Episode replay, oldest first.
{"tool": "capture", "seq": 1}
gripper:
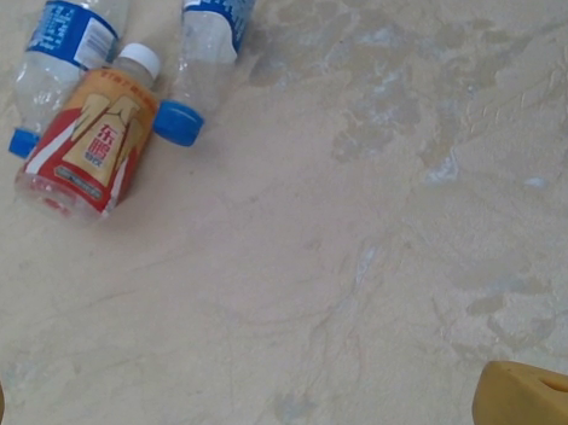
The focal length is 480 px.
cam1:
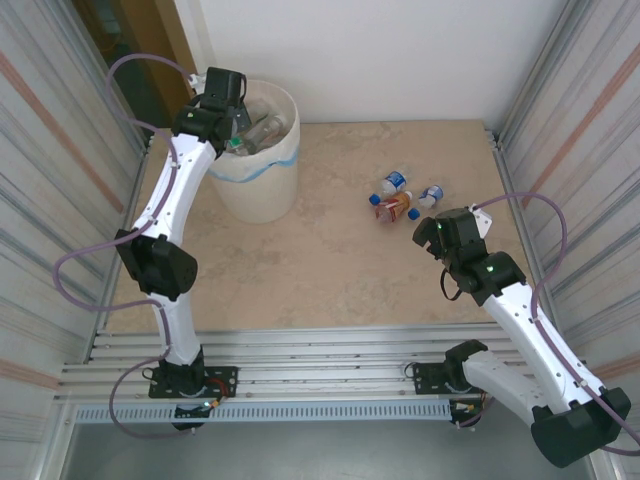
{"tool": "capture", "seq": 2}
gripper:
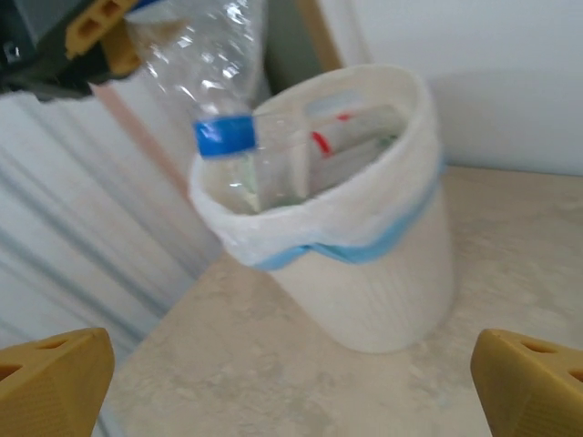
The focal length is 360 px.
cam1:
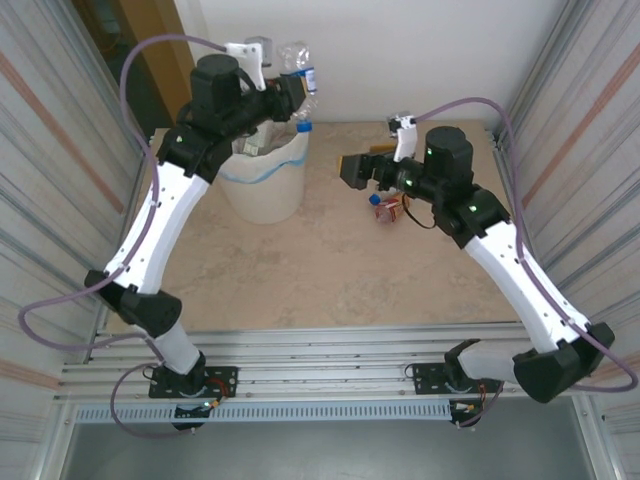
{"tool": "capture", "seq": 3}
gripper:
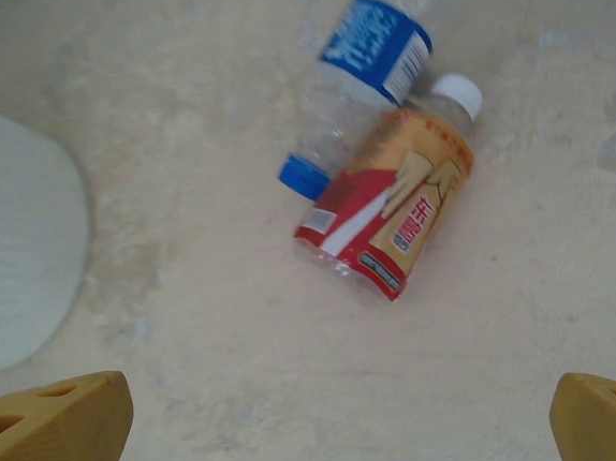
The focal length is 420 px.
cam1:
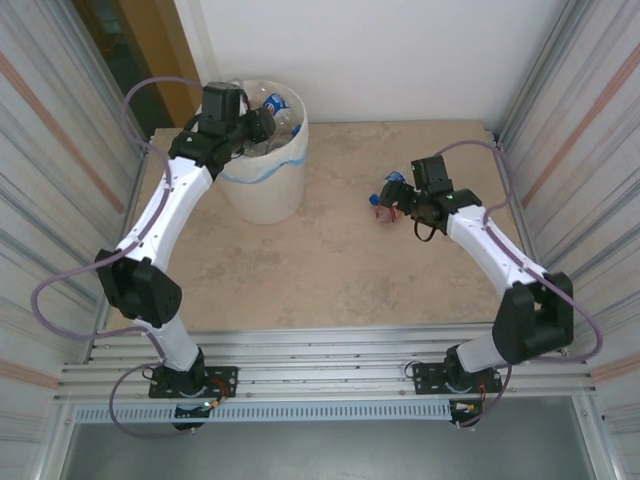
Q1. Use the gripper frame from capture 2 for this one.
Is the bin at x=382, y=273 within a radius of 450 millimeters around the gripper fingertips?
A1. Yes.

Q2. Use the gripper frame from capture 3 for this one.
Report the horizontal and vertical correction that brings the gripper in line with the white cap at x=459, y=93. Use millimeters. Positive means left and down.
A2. -64, -41

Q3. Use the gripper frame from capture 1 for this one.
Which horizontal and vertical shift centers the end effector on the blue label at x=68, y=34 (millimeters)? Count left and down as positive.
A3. 120, -35

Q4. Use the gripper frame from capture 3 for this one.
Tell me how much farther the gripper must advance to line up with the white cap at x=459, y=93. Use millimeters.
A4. 174

